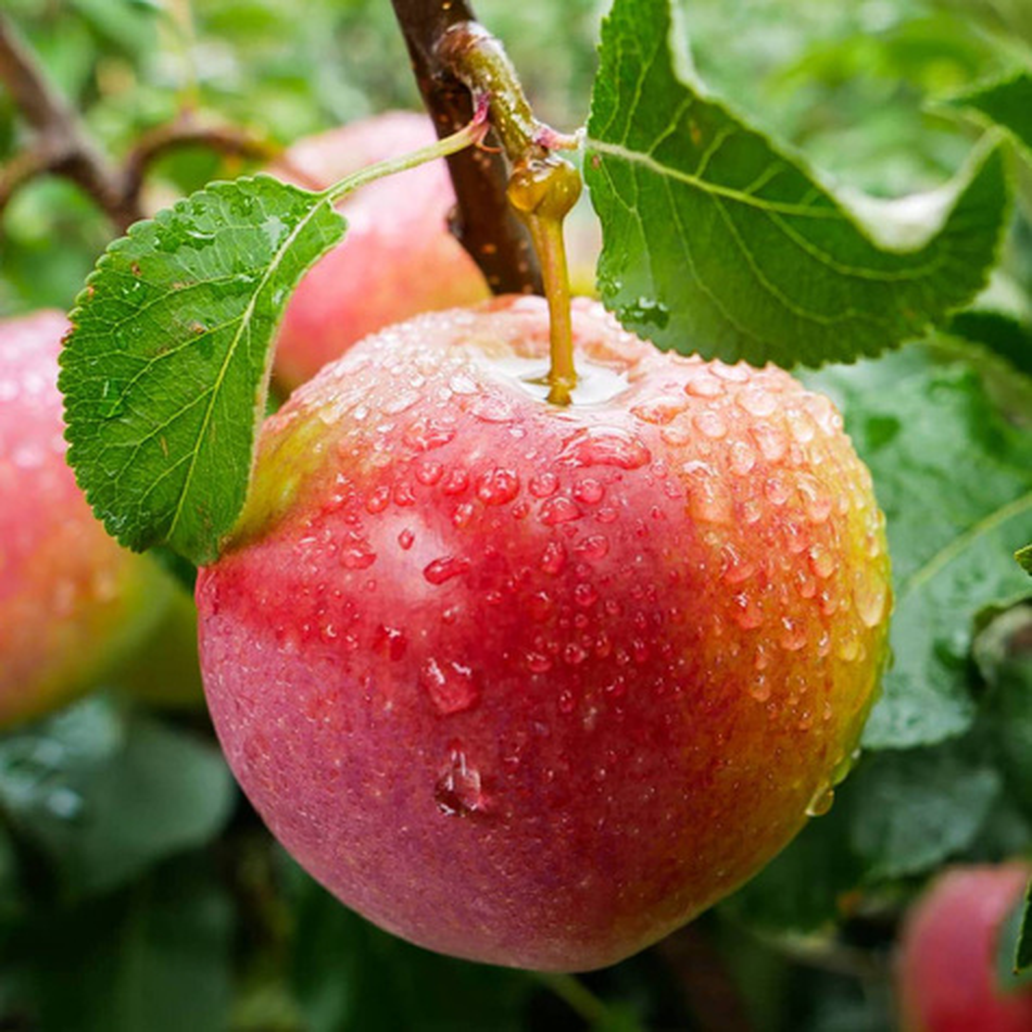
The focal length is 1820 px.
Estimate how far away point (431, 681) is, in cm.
19.7
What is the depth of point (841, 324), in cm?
19.2
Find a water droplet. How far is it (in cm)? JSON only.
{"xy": [605, 448], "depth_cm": 20.1}
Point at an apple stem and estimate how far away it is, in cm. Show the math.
Position in the image: (529, 179)
Endpoints: (481, 27), (568, 400)
Size in pixels = √((568 - 481)² + (400 - 27)²) = 383 px
Real size ≈ 4.3 cm
Distance from the camera = focal length × real size / size in pixels = 1820 × 4.3 / 383 = 20.4 cm
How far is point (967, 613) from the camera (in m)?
0.250
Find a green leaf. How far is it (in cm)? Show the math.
Position in the image: (183, 359)
Endpoints: (122, 542), (257, 177)
Size in pixels = √((257 - 122)² + (542 - 177)²) = 389 px
Real size ≈ 4.4 cm
Distance from the camera = focal length × real size / size in pixels = 1820 × 4.4 / 389 = 20.6 cm
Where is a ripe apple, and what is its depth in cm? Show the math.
Position in the image: (544, 631)
Endpoints: (218, 722), (883, 533)
Size in pixels = √((883 - 218)² + (722 - 533)²) = 691 px
Real size ≈ 7.7 cm
Distance from the camera = focal length × real size / size in pixels = 1820 × 7.7 / 691 = 20.3 cm
